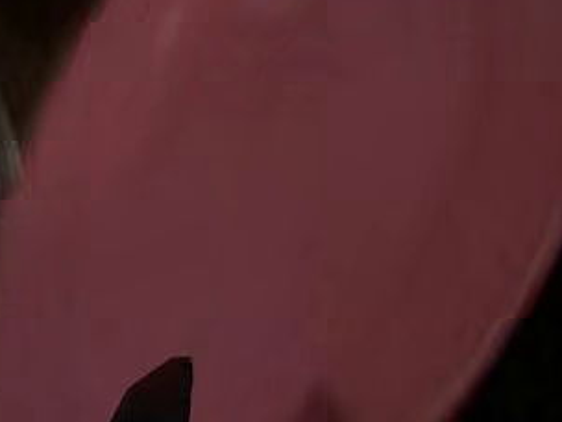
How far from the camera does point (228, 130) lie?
0.201m

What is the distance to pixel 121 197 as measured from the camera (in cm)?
22.7

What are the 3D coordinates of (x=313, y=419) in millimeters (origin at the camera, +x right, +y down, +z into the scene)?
(5, 33, 119)

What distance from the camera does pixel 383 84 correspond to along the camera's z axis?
158 millimetres

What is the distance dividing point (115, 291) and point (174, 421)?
0.426 feet

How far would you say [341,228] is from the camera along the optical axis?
0.149 metres

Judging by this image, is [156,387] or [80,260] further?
[80,260]

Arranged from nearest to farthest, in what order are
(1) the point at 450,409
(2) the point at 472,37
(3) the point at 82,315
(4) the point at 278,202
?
(1) the point at 450,409 < (2) the point at 472,37 < (4) the point at 278,202 < (3) the point at 82,315

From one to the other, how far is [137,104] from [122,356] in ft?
0.272

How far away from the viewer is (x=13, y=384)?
21.0 cm

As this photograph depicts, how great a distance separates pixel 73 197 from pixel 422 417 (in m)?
0.168

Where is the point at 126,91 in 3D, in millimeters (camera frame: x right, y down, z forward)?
(-49, -38, 237)

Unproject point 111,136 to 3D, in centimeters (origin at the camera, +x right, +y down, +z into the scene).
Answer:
(-5.4, -2.4, 23.5)

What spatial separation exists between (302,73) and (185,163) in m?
0.046

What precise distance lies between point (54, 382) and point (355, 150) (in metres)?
0.111

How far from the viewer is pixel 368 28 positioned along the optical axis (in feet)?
0.556

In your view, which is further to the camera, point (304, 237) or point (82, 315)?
point (82, 315)

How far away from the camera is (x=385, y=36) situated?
0.535ft

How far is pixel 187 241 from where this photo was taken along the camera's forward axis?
196 millimetres

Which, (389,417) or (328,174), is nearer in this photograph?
(389,417)

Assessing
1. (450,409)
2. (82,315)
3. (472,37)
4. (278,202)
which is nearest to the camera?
(450,409)

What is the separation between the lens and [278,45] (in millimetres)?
198

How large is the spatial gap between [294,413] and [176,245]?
84 millimetres
